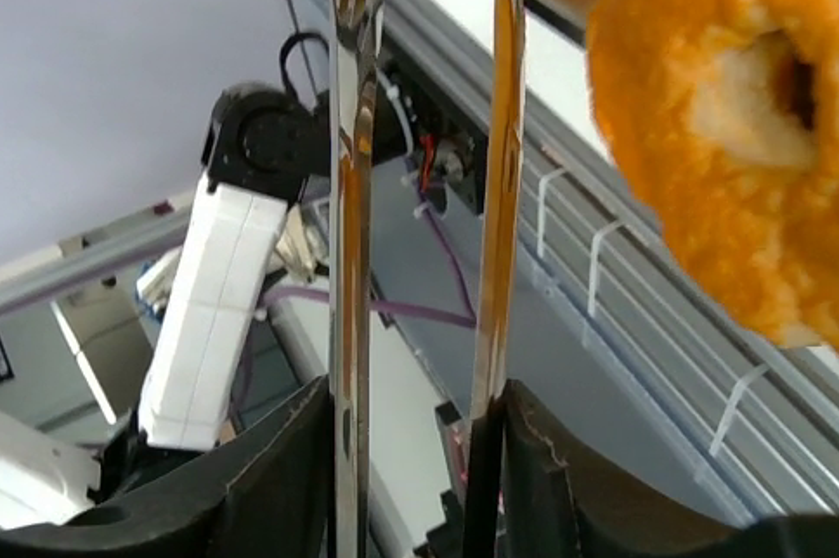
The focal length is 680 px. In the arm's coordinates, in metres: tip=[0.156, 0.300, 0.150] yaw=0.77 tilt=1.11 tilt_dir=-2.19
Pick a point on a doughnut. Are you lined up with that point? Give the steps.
Doughnut: pixel (794, 115)
Going straight down, the gripper lands at: (724, 252)
Error right in the image ≈ -0.013 m, ignoring height (the point only appears right of the landing spot because of the viewpoint)
Error up in the image ≈ 0.027 m
Image right, in the arm's axes = (cos(yaw), sin(yaw)) = (cos(0.77), sin(0.77)) = (0.718, 0.696)
Image up, in the arm's axes = (-sin(yaw), cos(yaw)) = (-0.696, 0.718)
Move = error right × image right + error up × image up = -0.013 × (0.718, 0.696) + 0.027 × (-0.696, 0.718) = (-0.028, 0.010) m
Goal = tip + move = (0.156, 0.300) + (-0.028, 0.010) = (0.128, 0.310) m
Length of the move = √((-0.028)² + 0.010²) = 0.030 m
Lined up (within 0.02 m)? 0.030 ≥ 0.02, so no
